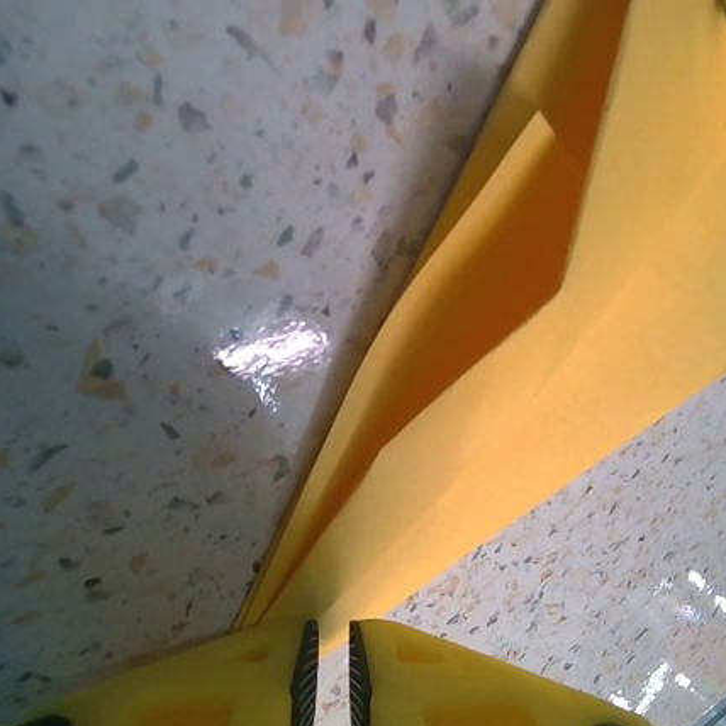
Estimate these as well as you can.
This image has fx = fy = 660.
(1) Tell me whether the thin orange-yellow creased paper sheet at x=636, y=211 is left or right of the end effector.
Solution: It's right for the thin orange-yellow creased paper sheet at x=636, y=211.
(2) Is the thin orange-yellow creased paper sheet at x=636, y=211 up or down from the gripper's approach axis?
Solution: For pointing at the thin orange-yellow creased paper sheet at x=636, y=211, the required vertical shift in the gripper's own frame is up.
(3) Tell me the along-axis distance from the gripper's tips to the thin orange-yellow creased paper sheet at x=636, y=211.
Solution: Looks like 1.2 inches.
